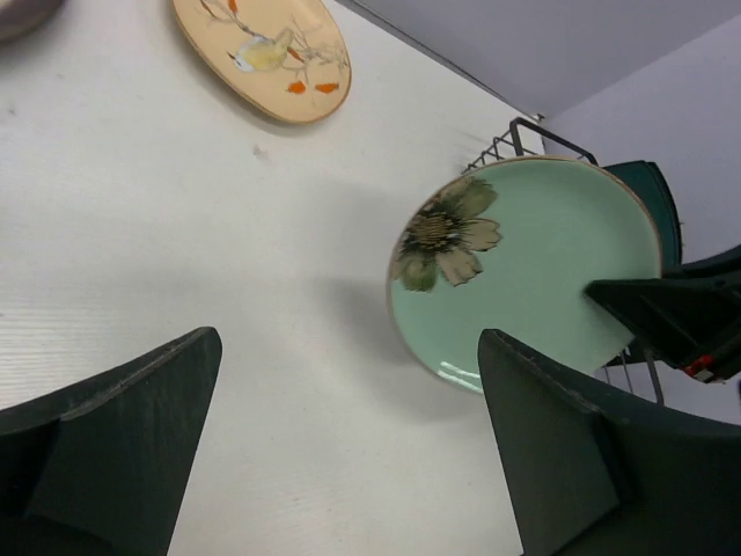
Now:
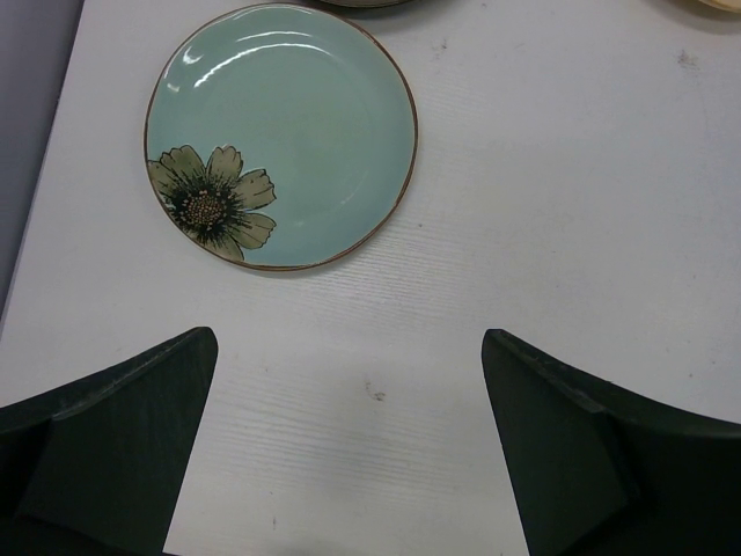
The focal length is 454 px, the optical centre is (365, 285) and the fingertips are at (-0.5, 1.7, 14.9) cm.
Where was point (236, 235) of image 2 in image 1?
out of view
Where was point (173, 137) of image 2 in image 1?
out of view
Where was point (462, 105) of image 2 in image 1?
[45, 177]
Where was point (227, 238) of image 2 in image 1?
out of view
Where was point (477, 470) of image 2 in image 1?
out of view
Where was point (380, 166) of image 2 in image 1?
out of view
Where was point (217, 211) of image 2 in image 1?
out of view
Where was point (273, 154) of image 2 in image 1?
out of view
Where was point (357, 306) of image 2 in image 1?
out of view
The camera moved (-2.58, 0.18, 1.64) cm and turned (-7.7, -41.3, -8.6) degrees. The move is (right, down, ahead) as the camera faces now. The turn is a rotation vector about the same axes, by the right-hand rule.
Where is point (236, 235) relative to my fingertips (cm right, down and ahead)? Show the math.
Same point in image 1: out of view, so can't triangulate
Estimated depth ~ 32.4 cm
Right of the camera = (x - centre x) * depth / focal length = (236 - 365) * 32.4 / 454 = -9.2 cm
Down from the camera = (y - centre y) * depth / focal length = (235 - 285) * 32.4 / 454 = -3.6 cm
From the fingertips = (right, down, depth) - fingertips = (-9.2, -3.6, 32.4) - (-0.5, 1.7, 14.9) = (-8.7, -5.3, 17.5) cm
Between the fingers? no
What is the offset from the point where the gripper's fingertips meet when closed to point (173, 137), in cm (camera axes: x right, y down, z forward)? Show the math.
Same point in image 1: out of view, so can't triangulate
Estimated depth ~ 33.0 cm
Right of the camera ~ -14.2 cm
Down from the camera ~ -10.9 cm
From the fingertips = (right, down, depth) - fingertips = (-14.2, -10.9, 33.0) - (-0.5, 1.7, 14.9) = (-13.7, -12.6, 18.1) cm
Between the fingers? no
